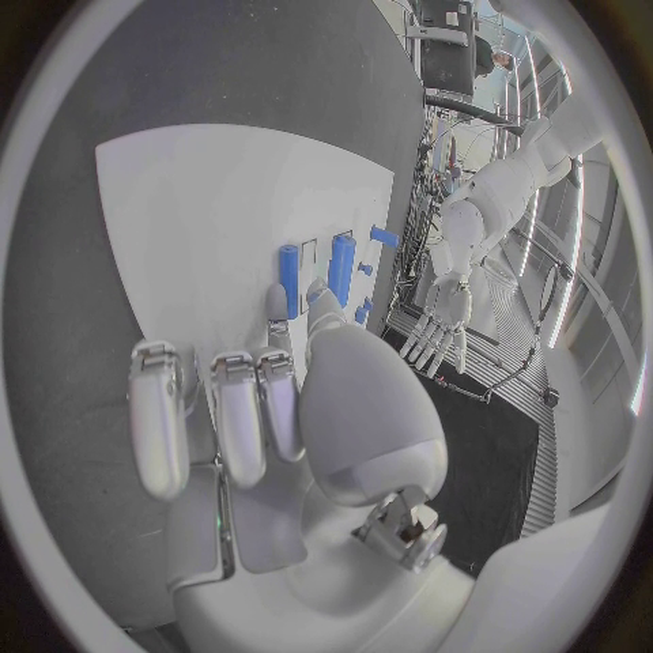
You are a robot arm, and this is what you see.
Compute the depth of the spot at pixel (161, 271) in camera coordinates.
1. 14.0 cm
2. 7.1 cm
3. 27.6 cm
2.
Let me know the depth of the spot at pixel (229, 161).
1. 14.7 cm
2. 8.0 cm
2.
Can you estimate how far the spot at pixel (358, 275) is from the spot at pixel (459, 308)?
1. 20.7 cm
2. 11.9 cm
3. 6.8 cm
1.
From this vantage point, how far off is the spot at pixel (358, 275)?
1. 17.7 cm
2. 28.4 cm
2.
